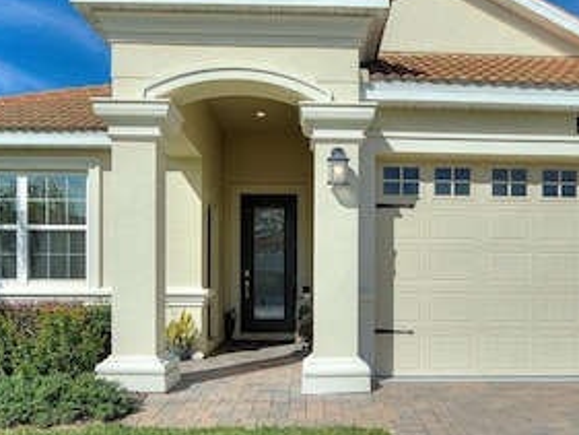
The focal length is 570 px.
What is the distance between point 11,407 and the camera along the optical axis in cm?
584

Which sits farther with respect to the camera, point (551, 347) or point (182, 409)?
point (551, 347)

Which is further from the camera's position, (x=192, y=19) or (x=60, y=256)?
(x=60, y=256)

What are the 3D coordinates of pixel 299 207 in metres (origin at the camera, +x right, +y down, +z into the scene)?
(0.25, -0.17, 11.47)

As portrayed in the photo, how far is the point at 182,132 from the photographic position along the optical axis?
8251 millimetres

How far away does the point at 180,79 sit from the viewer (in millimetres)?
7249

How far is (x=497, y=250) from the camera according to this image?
301 inches

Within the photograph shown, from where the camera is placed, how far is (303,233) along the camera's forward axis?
11.4 meters

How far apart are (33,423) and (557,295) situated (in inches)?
262

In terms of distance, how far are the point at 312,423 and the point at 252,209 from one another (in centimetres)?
660

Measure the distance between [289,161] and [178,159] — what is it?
255cm

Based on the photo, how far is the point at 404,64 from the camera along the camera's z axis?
8457 mm

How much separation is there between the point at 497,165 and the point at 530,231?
40.6 inches

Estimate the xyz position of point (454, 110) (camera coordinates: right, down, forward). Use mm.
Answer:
(2209, -1393, 7540)

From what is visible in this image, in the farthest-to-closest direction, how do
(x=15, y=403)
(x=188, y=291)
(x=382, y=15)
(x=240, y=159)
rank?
(x=240, y=159)
(x=188, y=291)
(x=382, y=15)
(x=15, y=403)

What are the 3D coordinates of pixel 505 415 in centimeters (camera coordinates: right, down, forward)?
(234, 213, 572)

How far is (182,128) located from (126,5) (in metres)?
1.65

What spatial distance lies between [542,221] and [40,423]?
263 inches

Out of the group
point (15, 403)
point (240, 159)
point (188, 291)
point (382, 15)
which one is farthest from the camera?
point (240, 159)

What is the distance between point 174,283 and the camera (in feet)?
31.8

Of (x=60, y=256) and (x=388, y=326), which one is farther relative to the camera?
(x=60, y=256)

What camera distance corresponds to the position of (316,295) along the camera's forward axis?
22.6 feet

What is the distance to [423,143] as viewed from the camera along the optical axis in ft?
24.8
